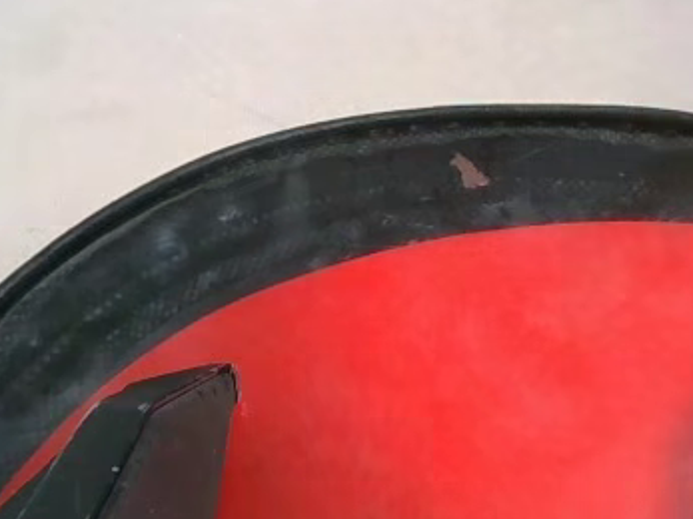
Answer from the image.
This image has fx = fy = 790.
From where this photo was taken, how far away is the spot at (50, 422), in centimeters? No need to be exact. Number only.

11

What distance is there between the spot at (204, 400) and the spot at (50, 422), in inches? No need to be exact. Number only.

1

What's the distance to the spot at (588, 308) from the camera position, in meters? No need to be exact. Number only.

0.11

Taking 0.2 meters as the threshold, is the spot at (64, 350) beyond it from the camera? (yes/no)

No.

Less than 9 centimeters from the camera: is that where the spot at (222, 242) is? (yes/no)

No.

